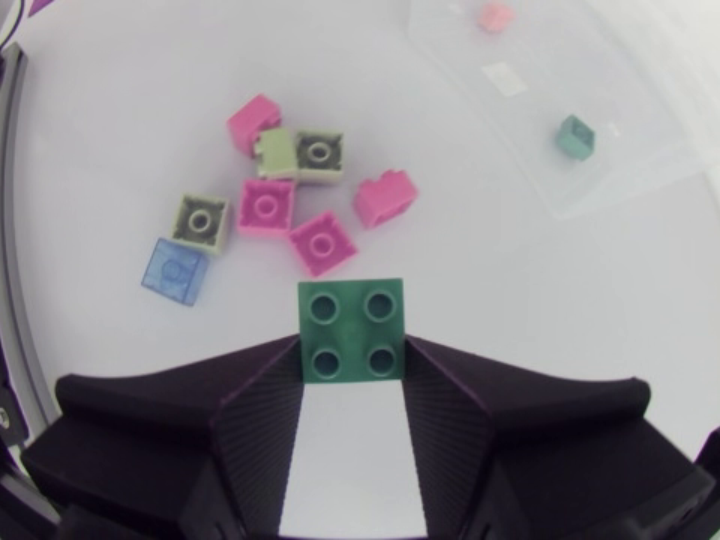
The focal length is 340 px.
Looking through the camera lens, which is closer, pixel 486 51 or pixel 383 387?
pixel 383 387

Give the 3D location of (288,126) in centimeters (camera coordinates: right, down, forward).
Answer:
(-5.2, -10.4, 22.9)

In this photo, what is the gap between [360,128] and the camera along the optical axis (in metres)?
0.238

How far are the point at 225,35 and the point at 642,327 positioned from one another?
48.7 centimetres

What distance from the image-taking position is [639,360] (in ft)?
0.793

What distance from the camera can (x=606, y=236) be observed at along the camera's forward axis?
0.259m

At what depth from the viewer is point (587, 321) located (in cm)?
23.7

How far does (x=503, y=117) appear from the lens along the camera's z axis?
10.36 inches

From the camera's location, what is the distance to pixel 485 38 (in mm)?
288

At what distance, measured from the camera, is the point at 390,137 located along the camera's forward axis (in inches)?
9.46

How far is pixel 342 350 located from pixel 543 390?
57mm

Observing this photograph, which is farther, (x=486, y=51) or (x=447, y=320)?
(x=486, y=51)

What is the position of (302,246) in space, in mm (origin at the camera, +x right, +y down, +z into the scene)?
(-34, -14, 198)

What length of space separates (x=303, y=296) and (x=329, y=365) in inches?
0.83

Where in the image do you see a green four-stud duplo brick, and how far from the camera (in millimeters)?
(351,333), 95 millimeters

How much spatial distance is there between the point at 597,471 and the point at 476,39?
37.9 cm

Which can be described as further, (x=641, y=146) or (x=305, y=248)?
(x=641, y=146)

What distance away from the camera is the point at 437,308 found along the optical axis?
21.9 centimetres
